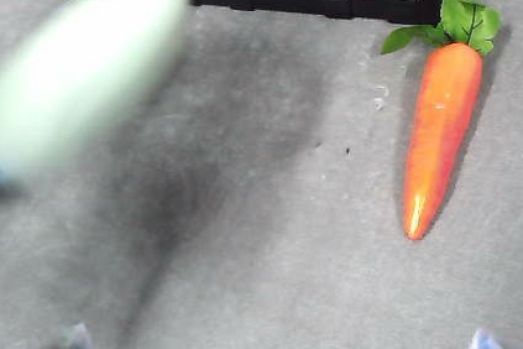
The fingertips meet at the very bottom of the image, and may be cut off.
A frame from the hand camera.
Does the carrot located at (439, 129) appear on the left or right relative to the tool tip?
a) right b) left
a
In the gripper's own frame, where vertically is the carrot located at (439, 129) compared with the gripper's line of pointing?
up by 7 mm
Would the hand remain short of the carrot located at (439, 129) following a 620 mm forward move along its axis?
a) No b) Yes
a
